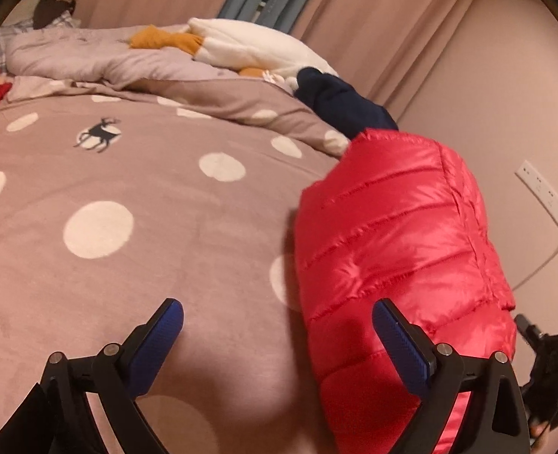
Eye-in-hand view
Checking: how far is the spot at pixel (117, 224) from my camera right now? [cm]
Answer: 17.1 centimetres
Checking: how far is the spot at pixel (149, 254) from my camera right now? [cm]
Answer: 16.9 centimetres
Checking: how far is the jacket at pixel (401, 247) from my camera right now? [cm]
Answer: 13.4 centimetres
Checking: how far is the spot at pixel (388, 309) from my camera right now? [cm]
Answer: 9.4 centimetres
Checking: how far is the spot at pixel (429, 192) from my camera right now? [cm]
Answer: 14.5 centimetres
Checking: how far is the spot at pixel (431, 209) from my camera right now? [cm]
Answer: 14.0 centimetres
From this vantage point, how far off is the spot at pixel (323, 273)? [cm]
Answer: 16.3 centimetres
